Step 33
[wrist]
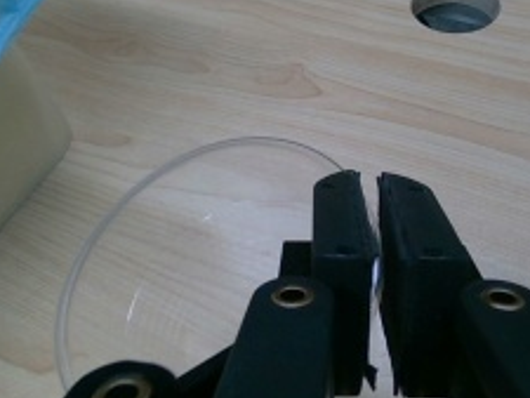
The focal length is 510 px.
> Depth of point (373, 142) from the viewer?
~23.6 cm
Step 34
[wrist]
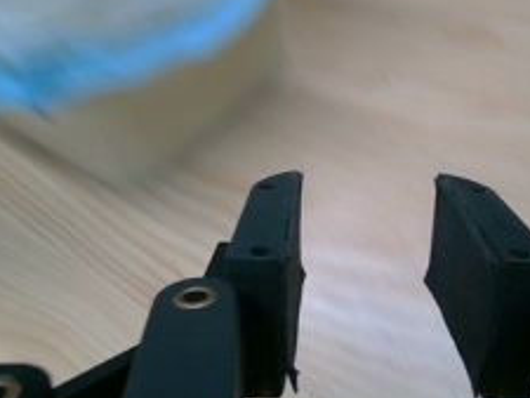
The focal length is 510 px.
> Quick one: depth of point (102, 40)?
~18.8 cm
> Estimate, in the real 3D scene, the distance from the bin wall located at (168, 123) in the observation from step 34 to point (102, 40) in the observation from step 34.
~6.8 cm
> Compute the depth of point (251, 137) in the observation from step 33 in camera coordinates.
~25.2 cm
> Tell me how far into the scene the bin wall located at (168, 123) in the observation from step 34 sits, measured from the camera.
~25.2 cm
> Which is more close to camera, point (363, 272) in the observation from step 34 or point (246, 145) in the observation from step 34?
Point (363, 272) in the observation from step 34
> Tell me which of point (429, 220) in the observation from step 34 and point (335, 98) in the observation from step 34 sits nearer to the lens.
Point (429, 220) in the observation from step 34
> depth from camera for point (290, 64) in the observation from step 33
~27.5 cm
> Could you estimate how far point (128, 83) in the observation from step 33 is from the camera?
~29.1 cm
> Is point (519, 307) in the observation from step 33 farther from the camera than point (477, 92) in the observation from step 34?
No
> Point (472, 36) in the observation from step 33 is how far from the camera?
~26.2 cm
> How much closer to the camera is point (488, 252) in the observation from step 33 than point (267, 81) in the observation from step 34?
10.3 cm
